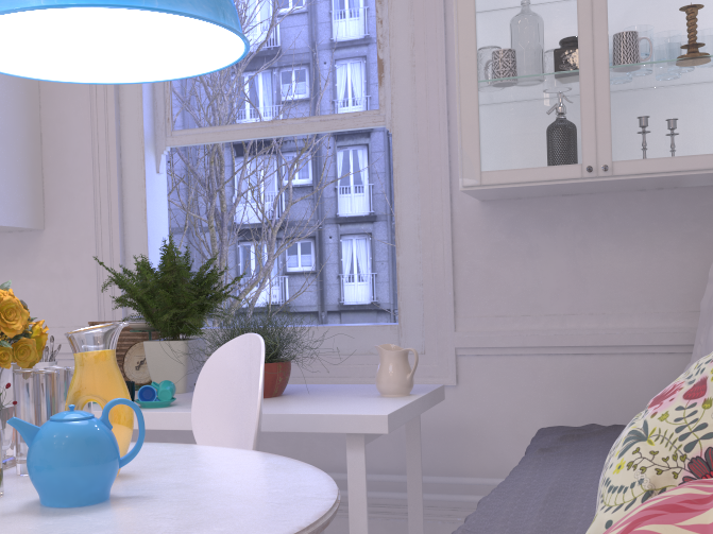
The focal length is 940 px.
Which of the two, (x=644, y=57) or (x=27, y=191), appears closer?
(x=644, y=57)

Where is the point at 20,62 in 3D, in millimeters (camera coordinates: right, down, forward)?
(-704, -430, 1954)

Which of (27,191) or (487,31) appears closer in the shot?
(487,31)

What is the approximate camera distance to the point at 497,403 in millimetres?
3314

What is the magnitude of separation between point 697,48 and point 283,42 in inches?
62.6

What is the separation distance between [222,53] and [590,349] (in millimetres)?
1800

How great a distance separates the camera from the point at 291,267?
7.10 meters

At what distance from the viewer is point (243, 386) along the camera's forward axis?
2.24 meters

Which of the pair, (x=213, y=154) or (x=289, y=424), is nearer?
(x=289, y=424)

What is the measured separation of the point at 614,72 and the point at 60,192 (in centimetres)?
222

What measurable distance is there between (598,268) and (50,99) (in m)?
2.28

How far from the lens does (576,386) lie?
3.24m

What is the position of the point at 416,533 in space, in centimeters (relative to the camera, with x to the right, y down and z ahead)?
(19, 87, 306)

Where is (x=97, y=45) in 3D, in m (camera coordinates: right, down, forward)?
(-0.56, -0.48, 2.04)

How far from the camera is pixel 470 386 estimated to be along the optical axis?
3343 mm

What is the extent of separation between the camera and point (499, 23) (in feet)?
9.64

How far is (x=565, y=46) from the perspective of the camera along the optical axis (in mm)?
2882

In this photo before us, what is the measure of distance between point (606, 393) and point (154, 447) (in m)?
1.82

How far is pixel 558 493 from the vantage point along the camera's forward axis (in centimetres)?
204

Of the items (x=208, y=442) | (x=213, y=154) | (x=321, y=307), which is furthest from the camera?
(x=321, y=307)

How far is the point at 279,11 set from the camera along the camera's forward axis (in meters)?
3.72

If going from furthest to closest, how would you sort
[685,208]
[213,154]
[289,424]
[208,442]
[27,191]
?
[213,154]
[27,191]
[685,208]
[289,424]
[208,442]

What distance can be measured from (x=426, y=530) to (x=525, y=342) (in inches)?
30.1
